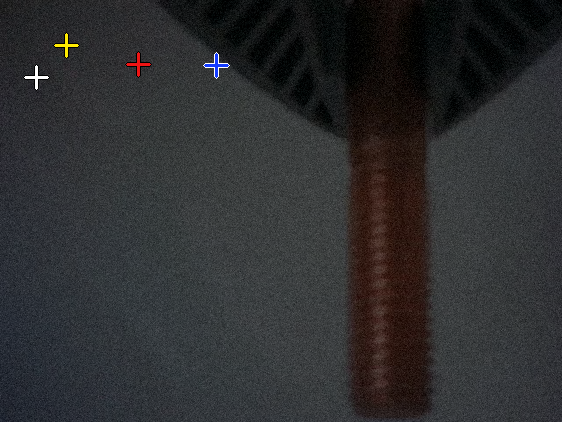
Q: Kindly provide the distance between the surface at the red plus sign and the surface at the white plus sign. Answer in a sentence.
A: Going straight from the surface at the red plus sign to the surface at the white plus sign covers 1.6 in.
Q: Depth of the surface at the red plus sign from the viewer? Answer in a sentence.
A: As far as I can tell, the surface at the red plus sign is 6.2 in from the camera.
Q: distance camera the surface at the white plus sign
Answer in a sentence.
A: The camera is separated from the surface at the white plus sign by 6.3 in.
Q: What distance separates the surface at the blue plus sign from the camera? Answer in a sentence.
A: The estimated depth of the surface at the blue plus sign from the camera is 6.2 in.
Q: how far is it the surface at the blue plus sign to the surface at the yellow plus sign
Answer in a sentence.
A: The vector from the surface at the blue plus sign to the surface at the yellow plus sign has a length of 2.3 in.
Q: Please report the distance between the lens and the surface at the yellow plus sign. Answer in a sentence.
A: The camera sees the surface at the yellow plus sign at a depth of 6.1 in.
